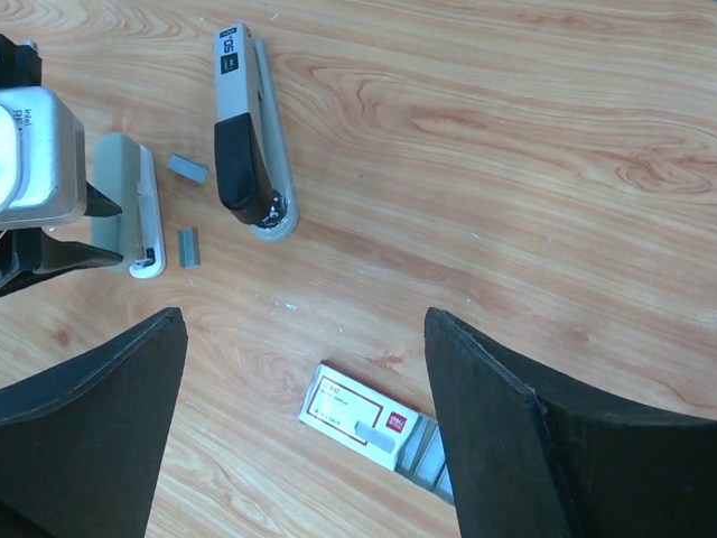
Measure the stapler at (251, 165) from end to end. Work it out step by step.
Real span ≈ 15.0 cm
Opposite edges: (225, 28), (266, 240)
Span in the image = sqrt((266 - 225)^2 + (240 - 28)^2) = 216 px
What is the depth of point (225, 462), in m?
0.331
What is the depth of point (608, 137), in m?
0.280
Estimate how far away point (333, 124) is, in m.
0.337
